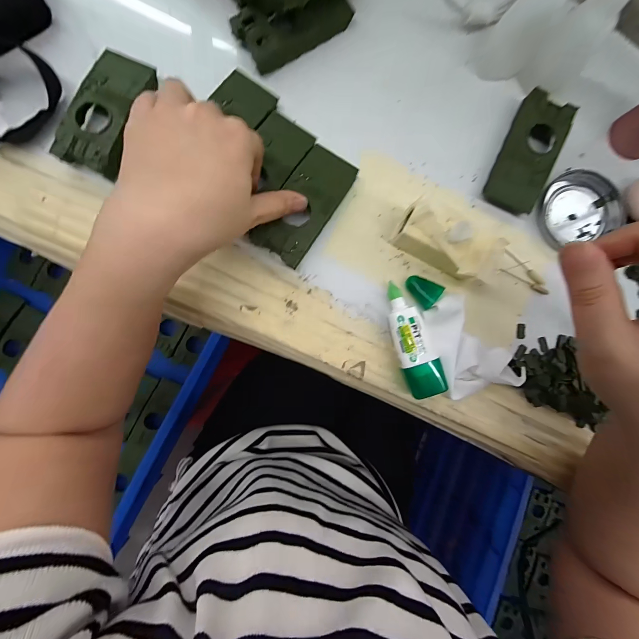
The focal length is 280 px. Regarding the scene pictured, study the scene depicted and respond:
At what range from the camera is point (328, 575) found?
181 millimetres

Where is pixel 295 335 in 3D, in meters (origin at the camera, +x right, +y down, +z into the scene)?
(-0.021, 0.014, 0.248)

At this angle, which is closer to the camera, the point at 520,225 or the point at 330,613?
the point at 330,613

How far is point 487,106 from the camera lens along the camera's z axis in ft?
0.868

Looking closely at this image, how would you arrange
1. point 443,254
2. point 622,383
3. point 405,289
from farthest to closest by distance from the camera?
point 405,289
point 443,254
point 622,383

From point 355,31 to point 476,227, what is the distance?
8.56 inches

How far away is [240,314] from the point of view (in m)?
0.244

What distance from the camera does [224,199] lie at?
6.56 inches

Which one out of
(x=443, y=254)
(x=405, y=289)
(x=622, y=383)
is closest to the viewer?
(x=622, y=383)

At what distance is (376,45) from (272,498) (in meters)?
0.415

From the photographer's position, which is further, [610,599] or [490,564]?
[490,564]

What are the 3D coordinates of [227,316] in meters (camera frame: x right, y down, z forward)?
(-0.081, -0.003, 0.244)

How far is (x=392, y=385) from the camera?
25.1 cm

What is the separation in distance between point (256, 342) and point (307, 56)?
0.268 metres

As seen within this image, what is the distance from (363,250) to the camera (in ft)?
0.843

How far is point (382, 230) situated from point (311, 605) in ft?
0.899

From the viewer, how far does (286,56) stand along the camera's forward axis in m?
0.251

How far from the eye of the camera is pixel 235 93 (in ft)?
0.782

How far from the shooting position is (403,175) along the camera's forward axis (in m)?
0.259

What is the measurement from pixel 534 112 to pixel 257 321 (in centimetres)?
31.0

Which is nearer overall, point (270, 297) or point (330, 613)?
point (330, 613)

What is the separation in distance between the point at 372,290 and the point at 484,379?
0.125m

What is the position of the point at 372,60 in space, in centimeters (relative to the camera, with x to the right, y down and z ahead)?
(5.1, -24.5, 26.3)
